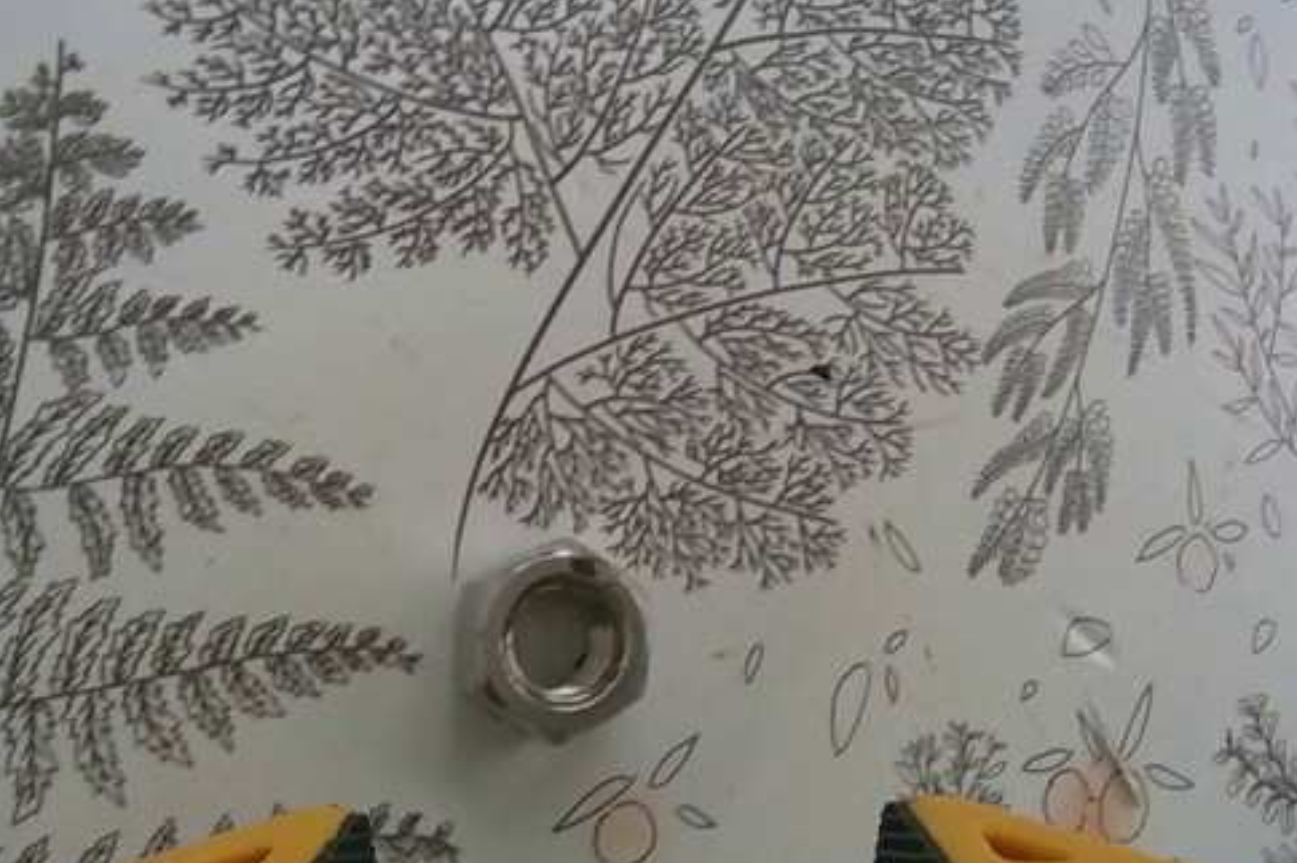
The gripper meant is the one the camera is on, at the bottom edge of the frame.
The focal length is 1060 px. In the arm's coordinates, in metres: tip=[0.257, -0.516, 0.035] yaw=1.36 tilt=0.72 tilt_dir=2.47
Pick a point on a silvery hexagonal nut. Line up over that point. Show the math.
Silvery hexagonal nut: pixel (556, 639)
Where the gripper would land: (556, 823)
Error right in the picture ≈ -0.001 m
Error up in the picture ≈ 0.019 m
Picture right, in the arm's axes = (cos(yaw), sin(yaw)) = (cos(1.36), sin(1.36)) = (0.209, 0.978)
Picture up, in the arm's axes = (-sin(yaw), cos(yaw)) = (-0.978, 0.209)
Move = error right × picture right + error up × picture up = -0.001 × (0.209, 0.978) + 0.019 × (-0.978, 0.209) = (-0.019, 0.003) m
Goal = tip + move = (0.257, -0.516) + (-0.019, 0.003) = (0.238, -0.513) m
Distance to move = √((-0.019)² + 0.003²) = 0.019 m
Already lined up (within 0.02 m)? 0.019 < 0.02, so yes
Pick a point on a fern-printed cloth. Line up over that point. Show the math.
Fern-printed cloth: pixel (1046, 140)
Where the gripper would land: (556, 823)
Error right in the picture ≈ 0.074 m
Error up in the picture ≈ 0.090 m
Picture right, in the arm's axes = (cos(yaw), sin(yaw)) = (cos(1.36), sin(1.36)) = (0.209, 0.978)
Picture up, in the arm's axes = (-sin(yaw), cos(yaw)) = (-0.978, 0.209)
Move = error right × picture right + error up × picture up = 0.074 × (0.209, 0.978) + 0.090 × (-0.978, 0.209) = (-0.073, 0.091) m
Goal = tip + move = (0.257, -0.516) + (-0.073, 0.091) = (0.184, -0.425) m
Distance to move = √((-0.073)² + 0.091²) = 0.117 m
Already lined up (within 0.02 m)? 0.117 ≥ 0.02, so no
